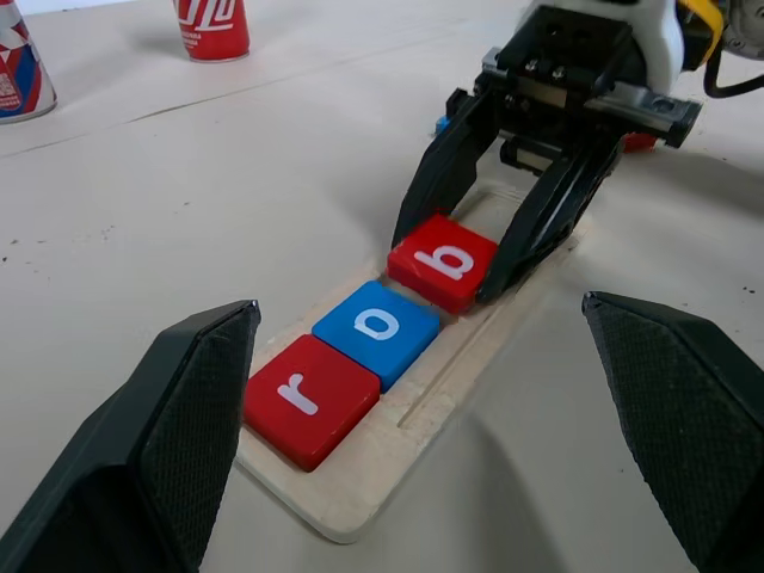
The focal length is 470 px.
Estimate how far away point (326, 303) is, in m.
0.17
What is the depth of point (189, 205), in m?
0.22
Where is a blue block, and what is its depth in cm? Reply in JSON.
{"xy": [377, 327], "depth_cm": 15.4}
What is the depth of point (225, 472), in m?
0.08
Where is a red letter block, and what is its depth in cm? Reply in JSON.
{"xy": [442, 262], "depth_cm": 16.3}
